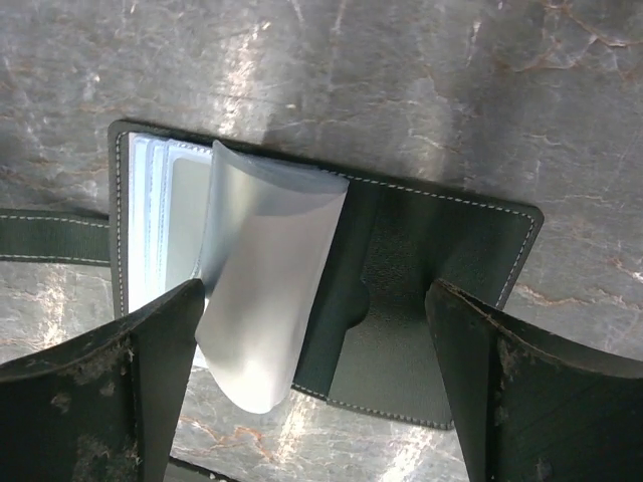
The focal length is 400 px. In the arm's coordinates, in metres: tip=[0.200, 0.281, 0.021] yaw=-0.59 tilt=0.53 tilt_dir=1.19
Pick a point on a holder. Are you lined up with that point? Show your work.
Holder: pixel (314, 291)
Spot straight below the gripper: (314, 288)
Gap right in the picture ≈ 0.001 m
Gap up in the picture ≈ 0.001 m
Picture right, in the arm's axes = (cos(yaw), sin(yaw)) = (cos(-0.59), sin(-0.59)) = (0.831, -0.556)
Picture up, in the arm's axes = (-sin(yaw), cos(yaw)) = (0.556, 0.831)
Move = gap right · picture right + gap up · picture up = 0.001 · (0.831, -0.556) + 0.001 · (0.556, 0.831) = (0.001, 0.000) m
Target = tip + move = (0.200, 0.281) + (0.001, 0.000) = (0.201, 0.281) m
Distance to move = √(0.001² + 0.000²) = 0.001 m
Lined up (within 0.02 m)? 0.001 < 0.02, so yes
